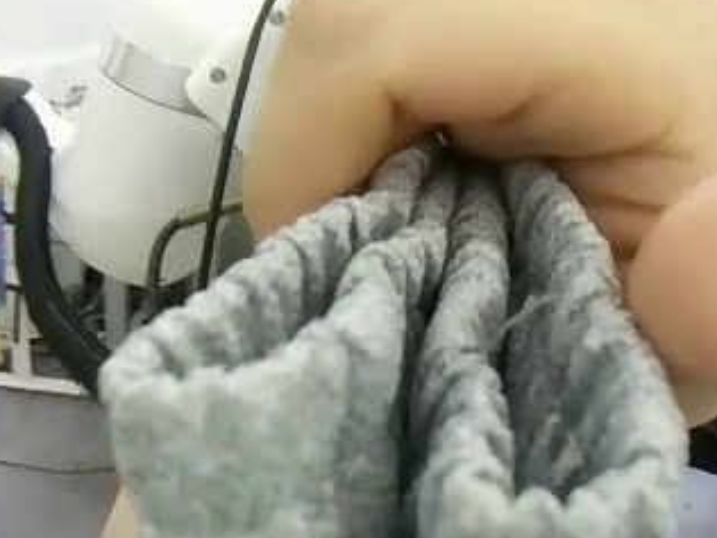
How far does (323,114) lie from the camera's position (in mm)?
127

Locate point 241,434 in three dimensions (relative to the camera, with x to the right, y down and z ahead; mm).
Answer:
(-8, 11, 56)

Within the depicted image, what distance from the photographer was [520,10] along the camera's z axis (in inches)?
4.59

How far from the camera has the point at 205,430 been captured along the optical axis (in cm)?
5.6

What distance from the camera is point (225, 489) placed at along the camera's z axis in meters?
0.057

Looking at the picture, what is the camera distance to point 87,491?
6.893ft

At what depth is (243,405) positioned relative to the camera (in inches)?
2.20

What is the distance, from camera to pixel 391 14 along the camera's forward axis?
121mm

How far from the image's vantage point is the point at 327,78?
12.6cm

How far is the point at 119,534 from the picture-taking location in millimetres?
762
